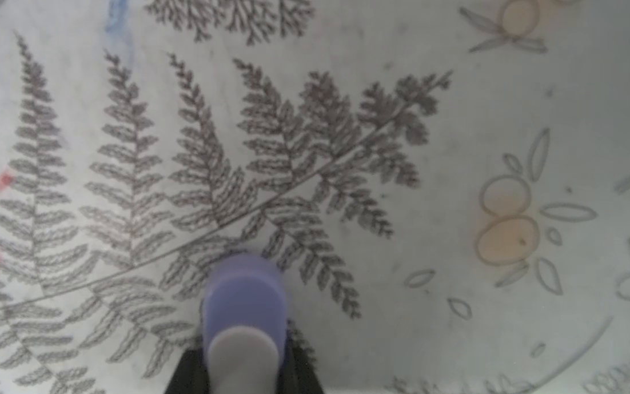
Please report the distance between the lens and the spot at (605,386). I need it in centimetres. 11.4 centimetres
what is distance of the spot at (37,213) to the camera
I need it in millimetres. 79 millimetres
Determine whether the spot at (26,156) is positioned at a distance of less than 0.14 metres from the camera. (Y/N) Y
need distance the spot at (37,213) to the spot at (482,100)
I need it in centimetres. 9.7 centimetres
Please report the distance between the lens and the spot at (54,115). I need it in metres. 0.071 metres
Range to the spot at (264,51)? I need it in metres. 0.071 metres
